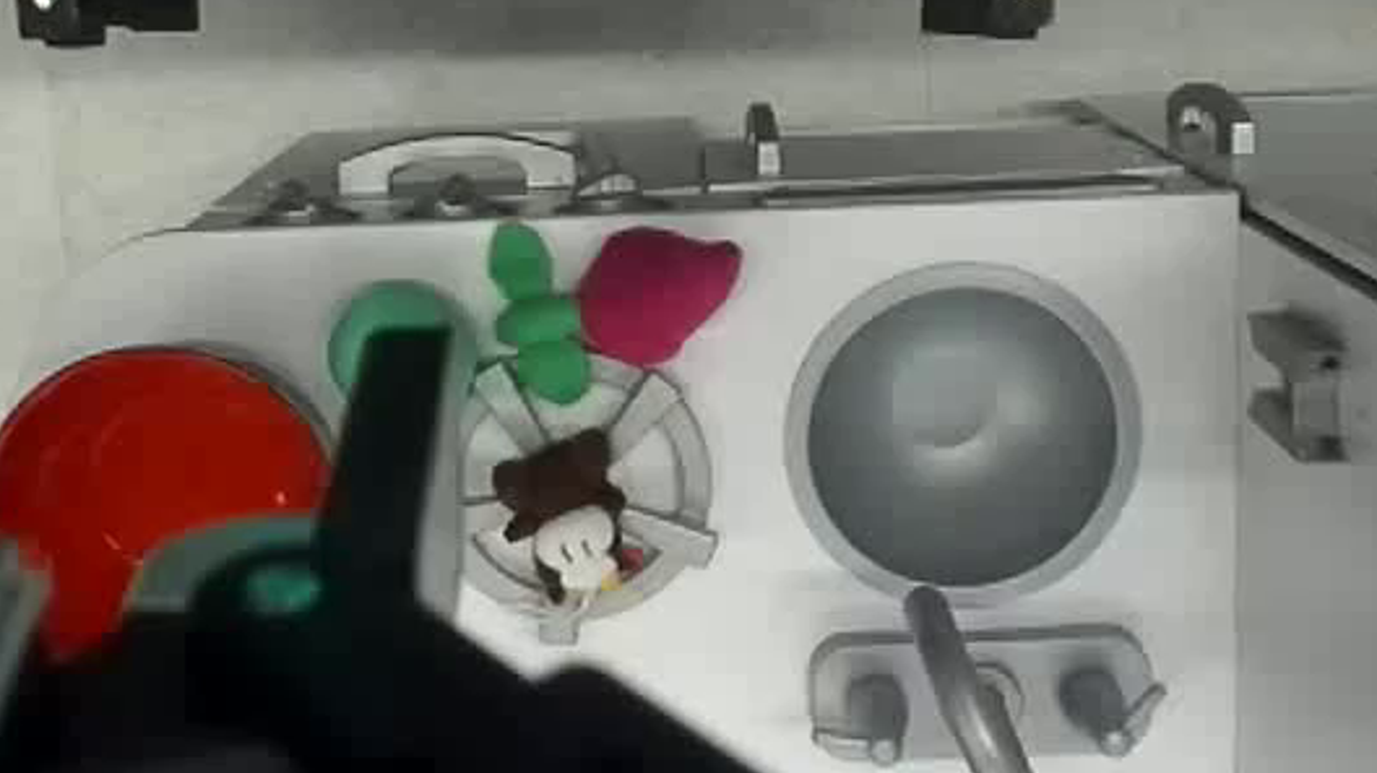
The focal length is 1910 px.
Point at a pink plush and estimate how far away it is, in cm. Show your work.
Position in the image: (659, 277)
Endpoints: (578, 283), (716, 311)
Apparent span = sqrt((716 - 578)**2 + (311 - 283)**2) = 141 px
Actual span ~ 6.7 cm
Depth = focal length * actual span / apparent span = 1910 * 6.7 / 141 = 90.8 cm
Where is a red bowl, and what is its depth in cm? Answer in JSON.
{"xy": [152, 446], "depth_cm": 87.4}
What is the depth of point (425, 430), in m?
0.137
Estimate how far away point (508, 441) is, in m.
0.888
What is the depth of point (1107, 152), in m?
0.999
